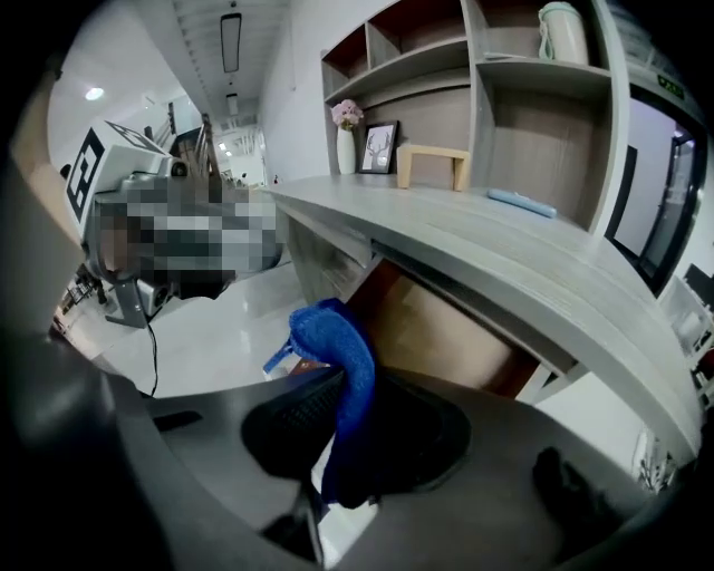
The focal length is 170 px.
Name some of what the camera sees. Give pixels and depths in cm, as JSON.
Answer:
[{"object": "blue cloth", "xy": [335, 355], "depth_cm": 10.2}, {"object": "open wooden drawer", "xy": [447, 323], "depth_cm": 17.3}, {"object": "wooden block", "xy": [435, 149], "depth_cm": 18.0}]

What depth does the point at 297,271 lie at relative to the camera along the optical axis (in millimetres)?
848

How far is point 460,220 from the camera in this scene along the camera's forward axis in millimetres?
105

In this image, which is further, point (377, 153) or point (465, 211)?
point (377, 153)

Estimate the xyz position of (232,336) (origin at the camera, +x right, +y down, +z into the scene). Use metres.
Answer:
(-0.781, 0.306, 0.853)

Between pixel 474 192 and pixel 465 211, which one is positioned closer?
pixel 465 211

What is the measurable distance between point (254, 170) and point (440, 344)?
5866 millimetres

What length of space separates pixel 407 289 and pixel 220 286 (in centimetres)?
20.8

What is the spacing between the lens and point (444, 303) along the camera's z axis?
0.183 m

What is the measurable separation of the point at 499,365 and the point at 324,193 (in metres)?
0.294

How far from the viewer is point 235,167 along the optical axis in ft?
11.262

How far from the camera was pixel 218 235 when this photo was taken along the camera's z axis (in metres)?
0.076

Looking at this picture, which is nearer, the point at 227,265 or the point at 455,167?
the point at 227,265

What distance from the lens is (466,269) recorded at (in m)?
0.063

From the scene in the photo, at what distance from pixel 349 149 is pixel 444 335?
0.755 metres

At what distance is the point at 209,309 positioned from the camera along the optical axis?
31.41 inches

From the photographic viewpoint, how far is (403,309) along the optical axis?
20.6 centimetres

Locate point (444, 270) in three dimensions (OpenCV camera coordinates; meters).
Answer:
(0.038, -0.007, 0.073)
